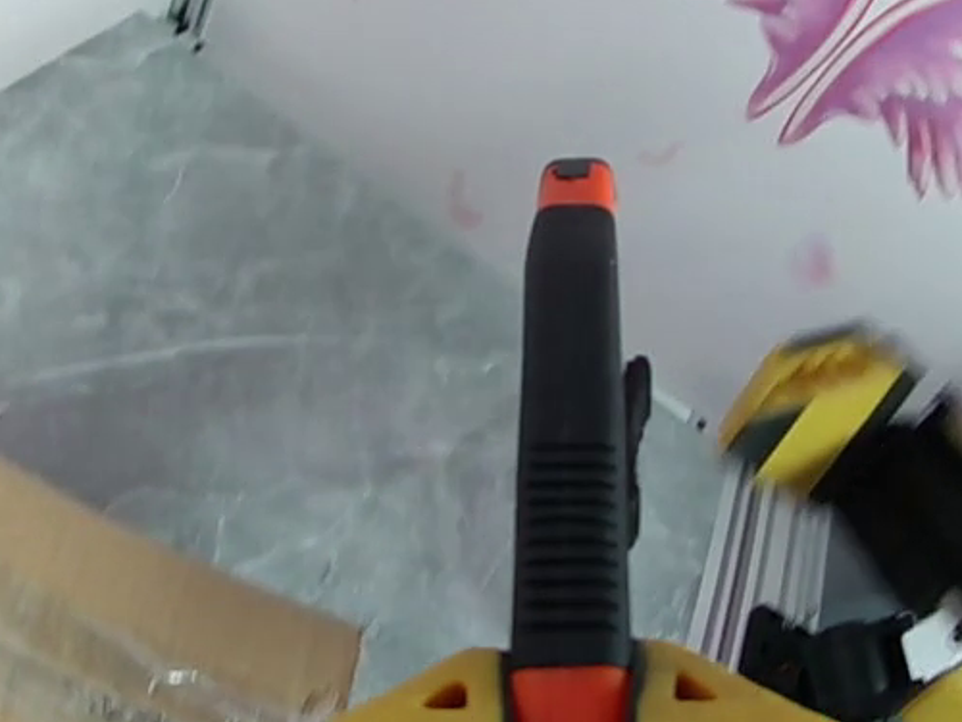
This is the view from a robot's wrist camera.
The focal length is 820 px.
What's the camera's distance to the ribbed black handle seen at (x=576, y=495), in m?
0.101
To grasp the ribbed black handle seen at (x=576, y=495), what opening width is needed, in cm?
1.4
